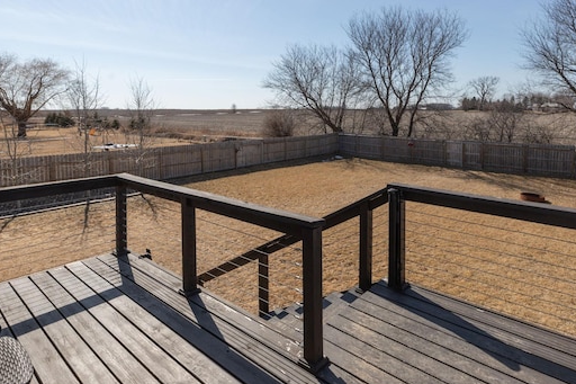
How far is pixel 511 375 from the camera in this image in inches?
75.3

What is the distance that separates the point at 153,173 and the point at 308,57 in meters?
13.7

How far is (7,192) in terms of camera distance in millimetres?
2913

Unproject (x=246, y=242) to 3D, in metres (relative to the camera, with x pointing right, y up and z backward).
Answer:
(-0.80, -0.99, -7.74)

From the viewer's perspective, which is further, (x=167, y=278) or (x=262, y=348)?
(x=167, y=278)

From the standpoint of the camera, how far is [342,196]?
12095 millimetres

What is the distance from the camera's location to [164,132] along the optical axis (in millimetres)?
33455

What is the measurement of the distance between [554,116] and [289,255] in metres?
18.1

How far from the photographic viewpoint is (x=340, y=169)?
17490mm

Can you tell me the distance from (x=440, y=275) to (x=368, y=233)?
3.57 m

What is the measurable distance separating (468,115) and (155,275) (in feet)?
83.5

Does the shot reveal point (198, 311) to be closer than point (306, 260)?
No

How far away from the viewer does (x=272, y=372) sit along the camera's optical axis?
197cm

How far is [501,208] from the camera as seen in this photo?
227 cm

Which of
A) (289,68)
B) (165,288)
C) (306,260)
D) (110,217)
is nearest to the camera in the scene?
(306,260)

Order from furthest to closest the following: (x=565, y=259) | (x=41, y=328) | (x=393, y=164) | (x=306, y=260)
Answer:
(x=393, y=164)
(x=565, y=259)
(x=41, y=328)
(x=306, y=260)

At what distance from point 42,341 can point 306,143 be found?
18486mm

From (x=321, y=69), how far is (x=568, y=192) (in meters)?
15.5

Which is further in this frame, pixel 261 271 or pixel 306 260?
pixel 261 271

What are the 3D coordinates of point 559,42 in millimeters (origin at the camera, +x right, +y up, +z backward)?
(11292, 6210, -16274)

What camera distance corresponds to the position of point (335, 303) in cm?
279

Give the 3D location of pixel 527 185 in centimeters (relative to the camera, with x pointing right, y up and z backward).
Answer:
(852, 24, -1383)

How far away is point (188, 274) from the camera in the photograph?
2843 mm
